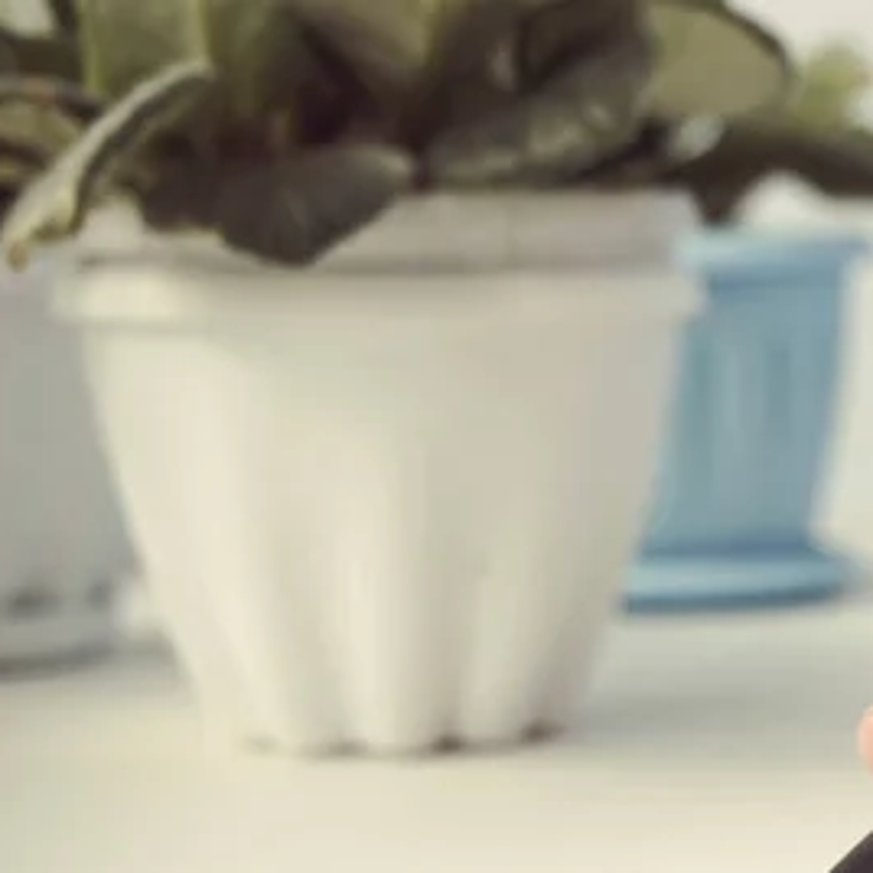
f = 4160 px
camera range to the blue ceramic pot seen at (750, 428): 103.4 centimeters
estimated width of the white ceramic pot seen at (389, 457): 11.5 centimeters
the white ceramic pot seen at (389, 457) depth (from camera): 76.4 centimeters
